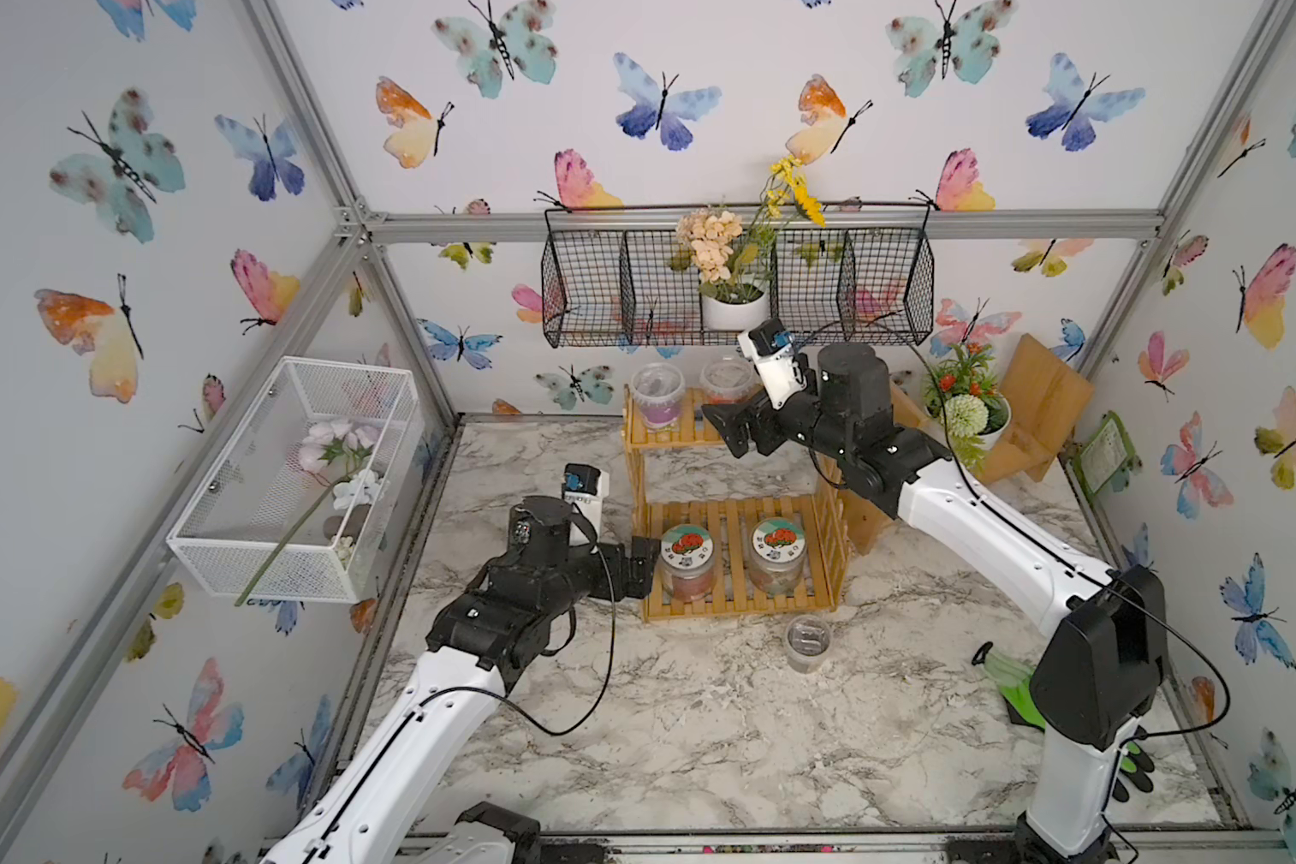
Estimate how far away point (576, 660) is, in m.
0.932
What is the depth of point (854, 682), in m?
0.908
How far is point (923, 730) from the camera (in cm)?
86.8
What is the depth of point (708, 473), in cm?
115.4
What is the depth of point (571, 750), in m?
0.849
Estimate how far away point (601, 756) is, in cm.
84.7
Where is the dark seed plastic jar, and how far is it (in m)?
(808, 638), 0.888 m
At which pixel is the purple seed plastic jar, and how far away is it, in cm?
(658, 388), 79.9 cm
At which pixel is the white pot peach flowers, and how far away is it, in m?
(733, 260), 0.878 m
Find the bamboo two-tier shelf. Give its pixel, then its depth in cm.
(774, 554), 91.8 cm
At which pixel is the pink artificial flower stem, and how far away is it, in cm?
(337, 449), 75.9 cm
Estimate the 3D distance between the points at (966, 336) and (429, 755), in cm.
101.9
